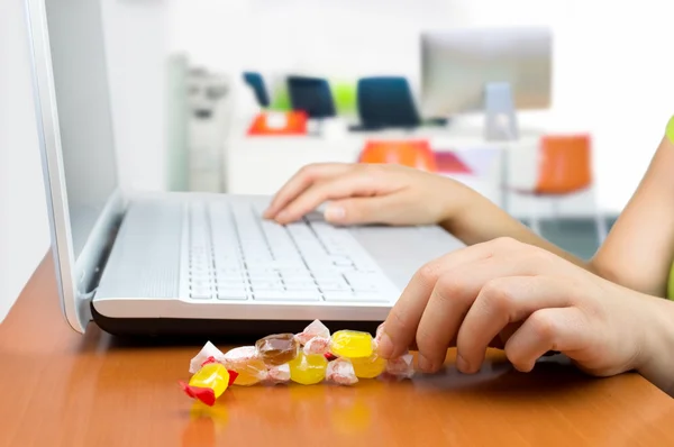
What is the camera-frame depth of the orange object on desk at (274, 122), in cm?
429.3
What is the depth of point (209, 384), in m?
0.475
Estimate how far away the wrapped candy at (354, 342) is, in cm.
51.3
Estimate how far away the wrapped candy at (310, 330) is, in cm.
52.7
